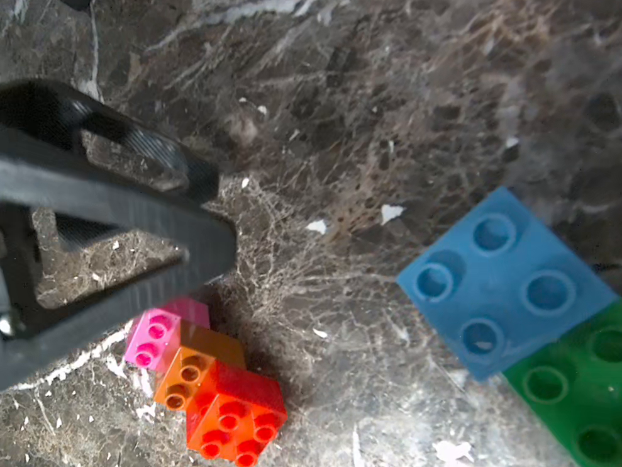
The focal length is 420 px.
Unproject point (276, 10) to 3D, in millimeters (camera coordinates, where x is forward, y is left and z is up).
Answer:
(190, 17, 86)

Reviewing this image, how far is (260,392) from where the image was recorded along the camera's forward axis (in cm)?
16.7

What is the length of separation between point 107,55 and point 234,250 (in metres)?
0.189

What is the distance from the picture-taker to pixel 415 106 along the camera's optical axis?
0.164 metres

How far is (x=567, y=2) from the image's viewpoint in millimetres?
147

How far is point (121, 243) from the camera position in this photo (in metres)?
0.236

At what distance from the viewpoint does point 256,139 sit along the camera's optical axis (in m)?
0.193

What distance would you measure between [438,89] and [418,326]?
0.244 ft

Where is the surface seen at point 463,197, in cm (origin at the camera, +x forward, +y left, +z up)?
(15.6, -4.6, 1.0)

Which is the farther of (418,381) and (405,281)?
(418,381)

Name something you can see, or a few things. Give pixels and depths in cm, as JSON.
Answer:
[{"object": "pink-orange-red stem", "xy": [211, 382], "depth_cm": 15.9}, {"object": "blue-green-red bar", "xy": [586, 371], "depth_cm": 12.2}]

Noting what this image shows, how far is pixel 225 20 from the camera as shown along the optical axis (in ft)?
0.664

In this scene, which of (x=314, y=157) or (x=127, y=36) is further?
(x=127, y=36)

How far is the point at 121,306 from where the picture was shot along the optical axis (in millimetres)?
109

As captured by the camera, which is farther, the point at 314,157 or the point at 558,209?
the point at 314,157

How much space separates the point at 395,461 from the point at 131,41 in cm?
23.4

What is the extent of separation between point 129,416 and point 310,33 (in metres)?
0.212

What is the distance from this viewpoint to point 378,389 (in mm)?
166
